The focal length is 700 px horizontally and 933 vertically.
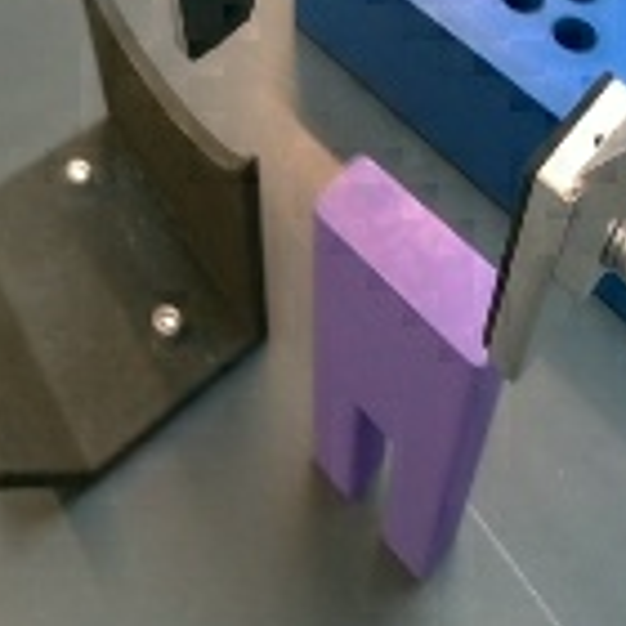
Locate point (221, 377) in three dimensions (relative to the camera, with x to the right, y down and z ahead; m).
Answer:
(-0.035, 0.018, 0.268)

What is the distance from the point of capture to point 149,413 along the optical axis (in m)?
0.254

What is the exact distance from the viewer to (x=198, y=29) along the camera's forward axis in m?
0.152

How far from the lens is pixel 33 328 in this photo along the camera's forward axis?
0.885 ft

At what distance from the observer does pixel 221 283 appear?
10.73 inches

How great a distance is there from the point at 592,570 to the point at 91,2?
9.62 inches

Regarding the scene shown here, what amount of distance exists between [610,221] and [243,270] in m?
0.160

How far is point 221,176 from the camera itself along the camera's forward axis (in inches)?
9.05

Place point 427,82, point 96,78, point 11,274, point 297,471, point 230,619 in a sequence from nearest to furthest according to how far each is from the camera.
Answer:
point 230,619 < point 297,471 < point 11,274 < point 427,82 < point 96,78

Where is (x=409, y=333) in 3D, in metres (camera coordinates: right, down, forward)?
(0.023, 0.003, 0.166)

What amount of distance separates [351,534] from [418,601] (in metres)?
0.028

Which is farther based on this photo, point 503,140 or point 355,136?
point 355,136

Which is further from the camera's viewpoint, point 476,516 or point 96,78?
point 96,78

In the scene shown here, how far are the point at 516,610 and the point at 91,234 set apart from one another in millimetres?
196

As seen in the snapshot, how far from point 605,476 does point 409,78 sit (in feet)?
0.504

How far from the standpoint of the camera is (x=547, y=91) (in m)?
0.267

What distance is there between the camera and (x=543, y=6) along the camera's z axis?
0.291 metres

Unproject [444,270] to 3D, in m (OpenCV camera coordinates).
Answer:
(0.031, -0.008, 0.164)

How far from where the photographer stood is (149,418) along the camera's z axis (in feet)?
0.829

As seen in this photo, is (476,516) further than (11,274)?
No

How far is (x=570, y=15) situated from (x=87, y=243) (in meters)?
0.214

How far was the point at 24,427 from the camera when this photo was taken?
0.767 ft

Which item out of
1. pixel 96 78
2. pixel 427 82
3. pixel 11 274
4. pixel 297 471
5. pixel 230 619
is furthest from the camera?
pixel 96 78
